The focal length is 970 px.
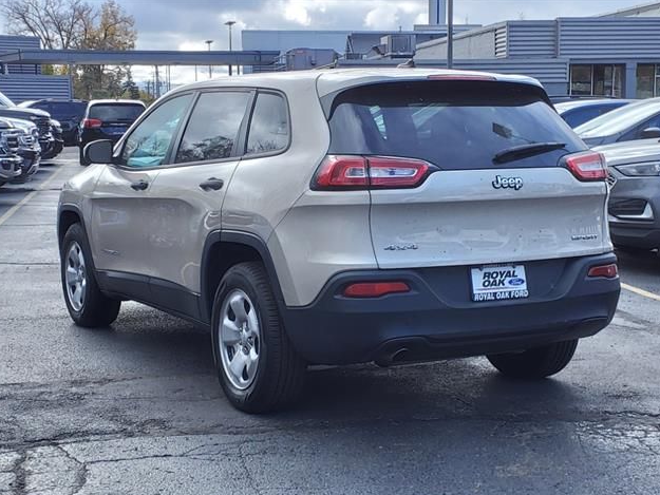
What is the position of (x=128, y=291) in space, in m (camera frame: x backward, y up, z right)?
(-6.38, -0.29, -1.33)

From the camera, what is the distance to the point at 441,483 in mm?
4119

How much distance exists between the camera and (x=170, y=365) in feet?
20.1

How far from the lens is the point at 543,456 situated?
4.44 meters

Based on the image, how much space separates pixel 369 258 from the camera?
436 centimetres

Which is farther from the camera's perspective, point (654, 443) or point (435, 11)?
point (435, 11)

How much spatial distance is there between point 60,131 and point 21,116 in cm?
509

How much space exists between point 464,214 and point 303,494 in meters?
1.48

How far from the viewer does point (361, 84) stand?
15.2ft

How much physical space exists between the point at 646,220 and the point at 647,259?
1.39 metres

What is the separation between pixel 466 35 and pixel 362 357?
41.5 meters

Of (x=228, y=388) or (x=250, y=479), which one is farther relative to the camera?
(x=228, y=388)

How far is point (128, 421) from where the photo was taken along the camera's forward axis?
4980 mm

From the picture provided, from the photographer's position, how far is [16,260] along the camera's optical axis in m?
10.6

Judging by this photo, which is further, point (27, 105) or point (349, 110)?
point (27, 105)

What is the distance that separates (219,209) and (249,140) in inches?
15.9

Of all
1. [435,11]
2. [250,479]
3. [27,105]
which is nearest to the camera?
[250,479]

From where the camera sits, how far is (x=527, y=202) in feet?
15.3

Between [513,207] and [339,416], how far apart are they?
4.66 feet

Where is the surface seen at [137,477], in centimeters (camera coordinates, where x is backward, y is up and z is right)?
(-422, -101, -84)

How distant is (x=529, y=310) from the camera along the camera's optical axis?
4.61 meters

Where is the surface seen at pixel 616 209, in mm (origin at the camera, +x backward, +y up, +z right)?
(-9349, 368, 2771)

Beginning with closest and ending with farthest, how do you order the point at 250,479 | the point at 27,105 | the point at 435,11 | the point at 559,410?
the point at 250,479 < the point at 559,410 < the point at 27,105 < the point at 435,11
